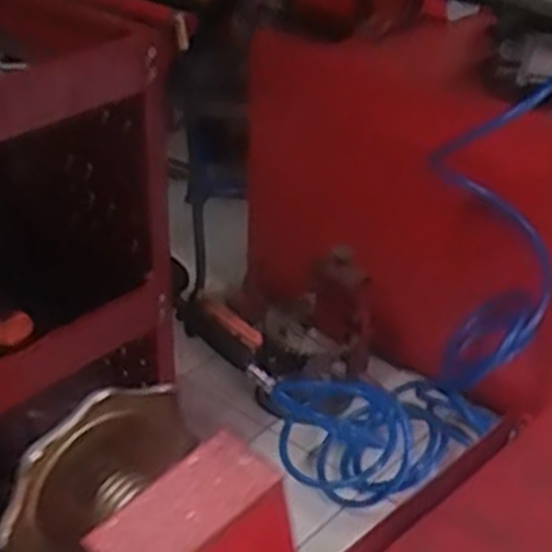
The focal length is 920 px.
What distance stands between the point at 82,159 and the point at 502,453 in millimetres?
660

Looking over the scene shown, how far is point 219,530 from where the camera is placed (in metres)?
0.180

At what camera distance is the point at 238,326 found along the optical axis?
1.323 m

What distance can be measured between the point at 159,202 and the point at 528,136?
531 millimetres

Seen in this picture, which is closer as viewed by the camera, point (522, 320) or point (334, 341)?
point (522, 320)

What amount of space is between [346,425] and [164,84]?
26.85 inches

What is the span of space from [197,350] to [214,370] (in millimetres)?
51

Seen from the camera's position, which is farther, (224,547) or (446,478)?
(446,478)

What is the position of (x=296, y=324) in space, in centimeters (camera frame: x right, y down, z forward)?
(3.5, 8.4, 158.4)

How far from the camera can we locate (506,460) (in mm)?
759

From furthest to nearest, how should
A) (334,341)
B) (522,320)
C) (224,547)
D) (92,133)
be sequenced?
(334,341) → (522,320) → (92,133) → (224,547)

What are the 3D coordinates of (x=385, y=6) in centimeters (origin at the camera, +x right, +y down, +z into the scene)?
(18.8, -46.4, 163.7)

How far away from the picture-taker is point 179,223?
1.149m

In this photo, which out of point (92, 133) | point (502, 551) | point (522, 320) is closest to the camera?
point (502, 551)

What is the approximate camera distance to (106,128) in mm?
1130

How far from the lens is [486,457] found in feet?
2.457

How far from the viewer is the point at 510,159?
4.282 feet

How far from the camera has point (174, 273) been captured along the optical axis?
1196 millimetres

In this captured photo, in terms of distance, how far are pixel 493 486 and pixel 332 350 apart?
31.23 inches

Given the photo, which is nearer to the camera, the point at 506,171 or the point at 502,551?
the point at 502,551

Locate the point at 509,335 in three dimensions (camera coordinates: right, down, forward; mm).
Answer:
(323, 83, 1291)

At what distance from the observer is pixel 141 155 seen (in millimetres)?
1096

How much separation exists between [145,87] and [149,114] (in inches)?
2.07
